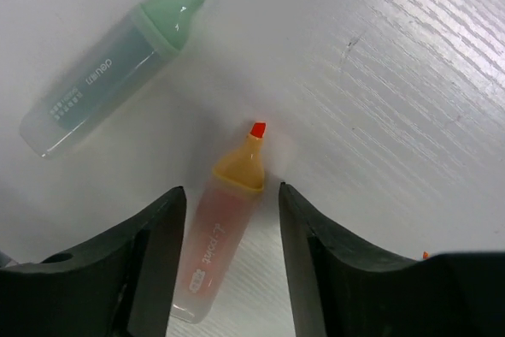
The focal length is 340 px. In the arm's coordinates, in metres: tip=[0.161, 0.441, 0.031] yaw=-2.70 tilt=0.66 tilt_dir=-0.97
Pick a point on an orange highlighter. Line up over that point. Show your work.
Orange highlighter: at (231, 196)
Spot straight below the gripper: (231, 193)
Gap right in the image ≈ 0.002 m
Gap up in the image ≈ 0.001 m
Image right, in the arm's axes = (cos(yaw), sin(yaw)) = (cos(-2.70), sin(-2.70)) = (-0.904, -0.427)
Image up, in the arm's axes = (-sin(yaw), cos(yaw)) = (0.427, -0.904)
Move = gap right * image right + gap up * image up = 0.002 * (-0.904, -0.427) + 0.001 * (0.427, -0.904) = (-0.001, -0.002) m
Target = tip + move = (0.161, 0.441) + (-0.001, -0.002) = (0.160, 0.439) m
Length of the move = sqrt((-0.001)^2 + (-0.002)^2) = 0.002 m
Lined up to begin with (within 0.02 m)? 0.002 < 0.02, so yes
